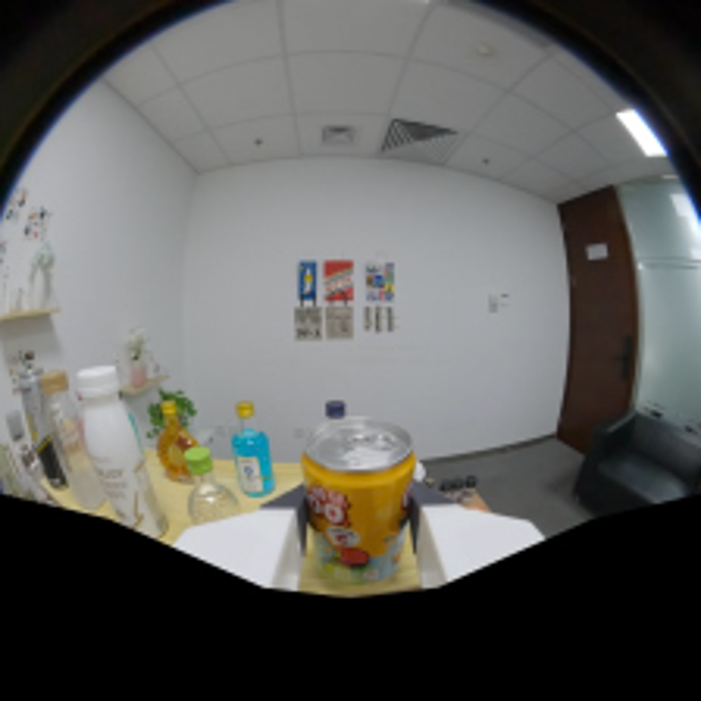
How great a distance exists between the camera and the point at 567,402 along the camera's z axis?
2130 millimetres

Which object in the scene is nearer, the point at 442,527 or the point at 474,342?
the point at 442,527

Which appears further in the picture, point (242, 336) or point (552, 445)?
point (552, 445)

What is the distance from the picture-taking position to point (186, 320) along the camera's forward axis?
1817 mm

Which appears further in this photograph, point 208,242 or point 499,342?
point 499,342

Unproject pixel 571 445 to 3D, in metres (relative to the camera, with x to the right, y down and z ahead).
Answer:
(2.286, 0.971, 1.993)

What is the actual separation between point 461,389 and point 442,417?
274mm

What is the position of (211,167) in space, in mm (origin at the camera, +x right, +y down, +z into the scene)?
(-1150, -1529, 1632)

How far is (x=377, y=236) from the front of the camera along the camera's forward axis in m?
1.876

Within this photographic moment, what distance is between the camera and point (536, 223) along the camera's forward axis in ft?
6.461

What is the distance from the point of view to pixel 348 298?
6.280ft

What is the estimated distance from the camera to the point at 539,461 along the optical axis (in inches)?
74.71

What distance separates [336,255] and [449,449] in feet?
5.936

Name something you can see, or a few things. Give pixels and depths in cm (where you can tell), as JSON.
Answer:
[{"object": "white bottle", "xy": [107, 442]}, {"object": "small green-capped bottle", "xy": [198, 489], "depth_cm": 14.0}, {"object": "blue bottle", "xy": [251, 452], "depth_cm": 23.4}, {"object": "table", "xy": [283, 483], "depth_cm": 27.2}, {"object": "yellow can", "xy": [358, 505], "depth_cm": 8.8}]

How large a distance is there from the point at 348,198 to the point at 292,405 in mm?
1605

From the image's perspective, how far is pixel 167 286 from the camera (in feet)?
5.152

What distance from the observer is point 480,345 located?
204.3cm

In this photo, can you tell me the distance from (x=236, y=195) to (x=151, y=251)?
809 mm
